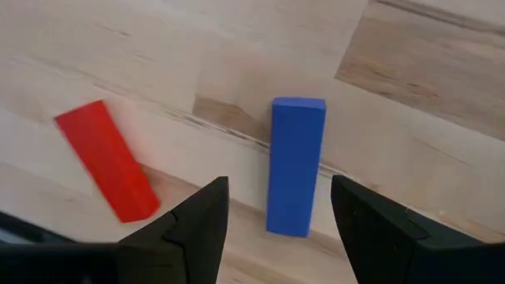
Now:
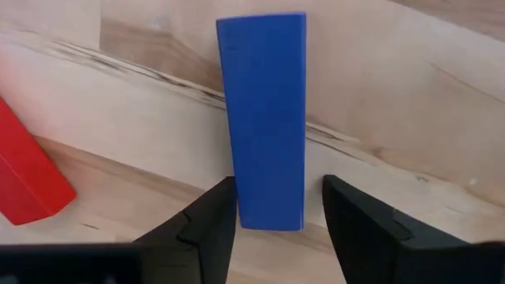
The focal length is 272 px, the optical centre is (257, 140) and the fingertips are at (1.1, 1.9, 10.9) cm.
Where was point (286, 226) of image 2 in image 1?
[297, 233]
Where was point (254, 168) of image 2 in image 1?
[285, 192]
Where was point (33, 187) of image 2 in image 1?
[139, 198]
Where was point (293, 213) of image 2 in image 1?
[303, 224]
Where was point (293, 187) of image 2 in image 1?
[305, 206]
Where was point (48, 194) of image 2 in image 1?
[144, 202]
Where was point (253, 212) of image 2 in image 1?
[277, 220]
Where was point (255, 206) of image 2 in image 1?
[278, 217]
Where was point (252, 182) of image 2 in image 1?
[279, 201]
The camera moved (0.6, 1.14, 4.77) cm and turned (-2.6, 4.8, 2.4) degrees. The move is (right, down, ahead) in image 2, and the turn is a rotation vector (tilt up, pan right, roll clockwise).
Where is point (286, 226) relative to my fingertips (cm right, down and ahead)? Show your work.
In image 1: (297, 233)
Lens distortion: small
With the camera's turn undone = (297, 233) rotated by (2.6, -4.8, -2.4) degrees = (277, 217)
Disparity in x = 277 - 286 = -9 px, too small to triangulate
Depth ≈ 9.8 cm
Right of the camera = (x - centre x) * depth / focal length = (286 - 257) * 9.8 / 272 = 1.0 cm
Down from the camera = (y - centre y) * depth / focal length = (226 - 140) * 9.8 / 272 = 3.1 cm
Offset = (right, down, depth) - fingertips = (1.0, 3.1, 9.8) - (1.1, 1.9, 10.9) = (-0.1, 1.2, -1.1) cm
Is that point where the fingertips would close? yes
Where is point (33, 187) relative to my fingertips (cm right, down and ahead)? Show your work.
In image 1: (139, 198)
Lens distortion: small
With the camera's turn undone = (139, 198) rotated by (2.6, -4.8, -2.4) degrees = (115, 193)
Disparity in x = 115 - 33 = 82 px
Pixels from centre = 115 - 257 = -142 px
Depth = (focal length * move right - pixels from centre * move ahead) / disparity = (272 * 0.6 - (-142) * 4.77) / 82 = (163.2 - (-677.34)) / 82 = 840.54 / 82 = 10.3 cm
Right of the camera = (x - centre x) * depth / focal length = (33 - 257) * 10.3 / 272 = -8.5 cm
Down from the camera = (y - centre y) * depth / focal length = (187 - 140) * 10.3 / 272 = 1.8 cm
Offset = (right, down, depth) - fingertips = (-8.5, 1.8, 10.3) - (1.1, 1.9, 10.9) = (-9.6, -0.1, -0.6) cm
Is that point where the fingertips would close? no
